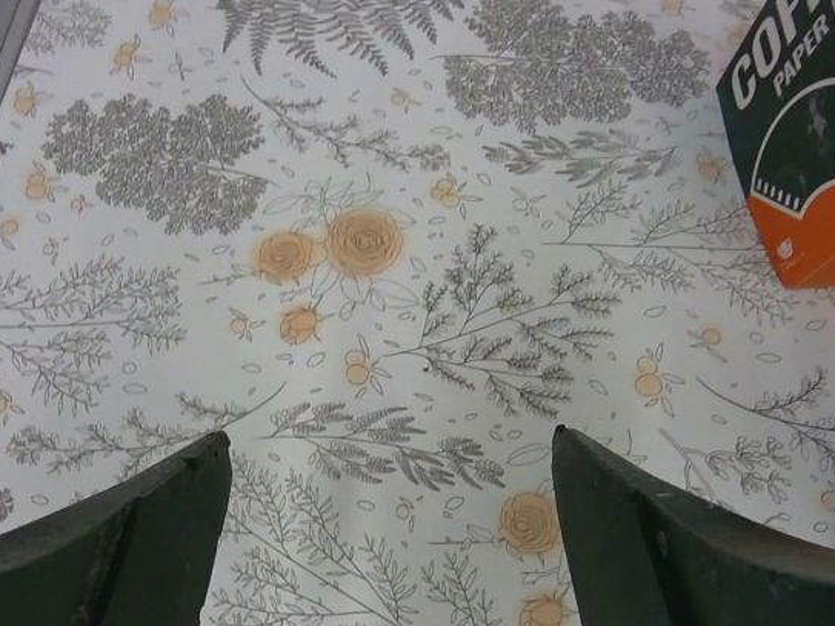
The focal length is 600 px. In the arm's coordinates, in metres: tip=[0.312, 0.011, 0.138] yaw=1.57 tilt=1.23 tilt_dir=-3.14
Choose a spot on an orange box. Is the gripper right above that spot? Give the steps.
Orange box: pixel (800, 85)
Where the gripper would land: (396, 518)
Gap right in the image ≈ 0.184 m
Gap up in the image ≈ 0.181 m
Image right, in the arm's axes = (cos(yaw), sin(yaw)) = (cos(1.57), sin(1.57)) = (0.001, 1.000)
Image up, in the arm's axes = (-sin(yaw), cos(yaw)) = (-1.000, 0.001)
Move = gap right × image right + gap up × image up = 0.184 × (0.001, 1.000) + 0.181 × (-1.000, 0.001) = (-0.181, 0.184) m
Goal = tip + move = (0.312, 0.011) + (-0.181, 0.184) = (0.131, 0.195) m
Distance to move = √((-0.181)² + 0.184²) = 0.258 m
Lined up (within 0.02 m)? 0.258 ≥ 0.02, so no
